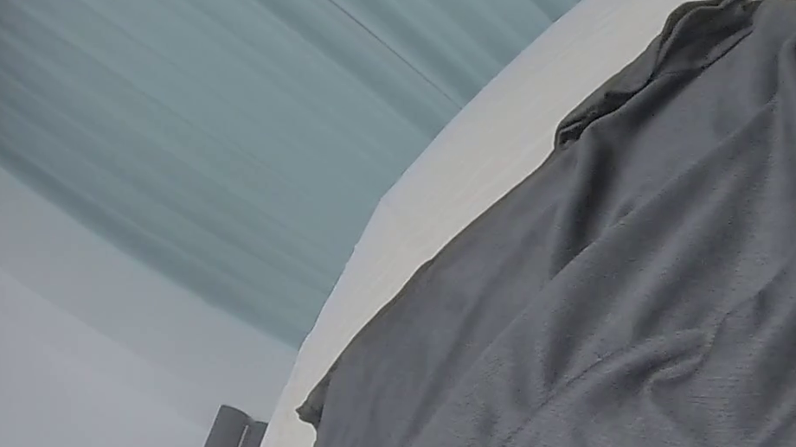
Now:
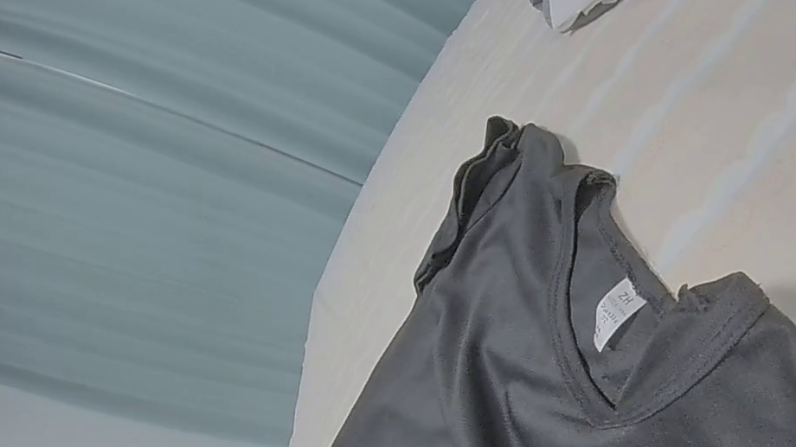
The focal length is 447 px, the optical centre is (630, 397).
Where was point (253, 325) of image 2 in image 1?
[304, 215]
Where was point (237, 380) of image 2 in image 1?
[271, 267]
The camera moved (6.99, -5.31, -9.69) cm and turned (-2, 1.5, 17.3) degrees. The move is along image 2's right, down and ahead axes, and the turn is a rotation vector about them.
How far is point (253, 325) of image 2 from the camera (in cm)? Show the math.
Same point in image 1: (304, 215)
Lens distortion: too large to triangulate
Depth by eye: about 155.9 cm
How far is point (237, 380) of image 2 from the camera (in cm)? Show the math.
Same point in image 1: (271, 267)
Lens distortion: too large to triangulate
Depth by eye: about 171.8 cm
